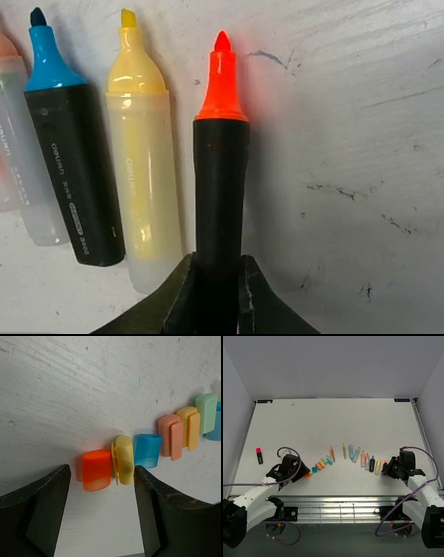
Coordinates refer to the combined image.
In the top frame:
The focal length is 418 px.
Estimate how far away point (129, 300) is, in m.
0.191
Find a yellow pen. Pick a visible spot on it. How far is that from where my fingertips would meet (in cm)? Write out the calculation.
Where the fingertips would meet: pixel (220, 265), depth ≈ 14.9 cm
Yellow pen: pixel (142, 170), depth ≈ 14.6 cm
Ahead = object depth - fingertip depth = 14.6 - 14.9 = -0.3 cm
Right of the fingertips ≈ -2.7 cm
Down from the fingertips ≈ -3.3 cm
Total distance = √(ahead² + right² + down²) = √((-0.3)² + (-2.7)² + (-3.3)²) = 4.3 cm
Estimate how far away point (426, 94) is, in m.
0.112
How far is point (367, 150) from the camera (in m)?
0.124
